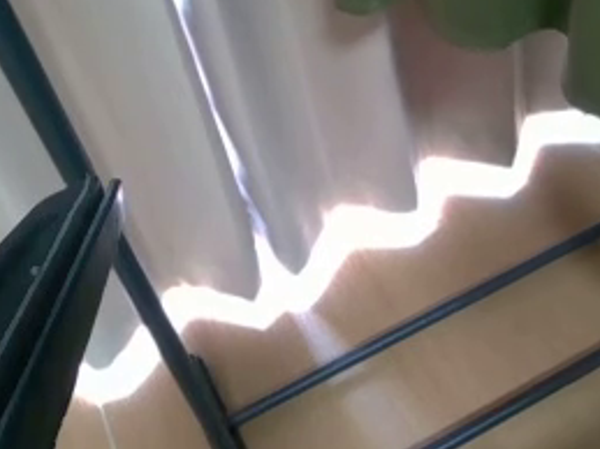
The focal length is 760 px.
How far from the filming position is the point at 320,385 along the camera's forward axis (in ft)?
3.145

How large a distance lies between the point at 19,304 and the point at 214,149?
74.7 centimetres

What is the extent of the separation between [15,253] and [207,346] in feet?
2.977

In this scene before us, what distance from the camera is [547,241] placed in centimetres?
102.9

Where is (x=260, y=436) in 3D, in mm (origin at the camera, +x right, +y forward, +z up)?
(-48, 932, -261)

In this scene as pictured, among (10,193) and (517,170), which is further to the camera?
(517,170)

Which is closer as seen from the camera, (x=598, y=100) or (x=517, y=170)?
(x=598, y=100)

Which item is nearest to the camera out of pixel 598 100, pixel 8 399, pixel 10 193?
pixel 8 399

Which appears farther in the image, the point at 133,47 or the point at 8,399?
the point at 133,47

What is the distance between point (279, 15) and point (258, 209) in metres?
0.262

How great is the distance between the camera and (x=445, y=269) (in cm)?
103.4

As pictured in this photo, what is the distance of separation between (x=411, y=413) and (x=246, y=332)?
25.3 centimetres

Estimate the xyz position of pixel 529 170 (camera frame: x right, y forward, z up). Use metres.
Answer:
(0.343, 1.116, 0.082)

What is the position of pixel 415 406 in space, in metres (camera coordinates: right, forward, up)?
(0.141, 0.915, -0.222)

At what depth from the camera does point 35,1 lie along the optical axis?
0.707 meters

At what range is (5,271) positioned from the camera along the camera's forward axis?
0.430 ft

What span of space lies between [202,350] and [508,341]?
403 mm

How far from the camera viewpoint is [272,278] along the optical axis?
1.052 metres

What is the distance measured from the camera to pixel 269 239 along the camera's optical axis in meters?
1.003

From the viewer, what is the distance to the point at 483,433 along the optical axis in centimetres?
87.1

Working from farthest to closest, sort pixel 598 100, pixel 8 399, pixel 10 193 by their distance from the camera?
pixel 10 193
pixel 598 100
pixel 8 399

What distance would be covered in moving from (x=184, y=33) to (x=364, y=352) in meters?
0.457

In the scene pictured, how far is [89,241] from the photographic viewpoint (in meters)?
0.143
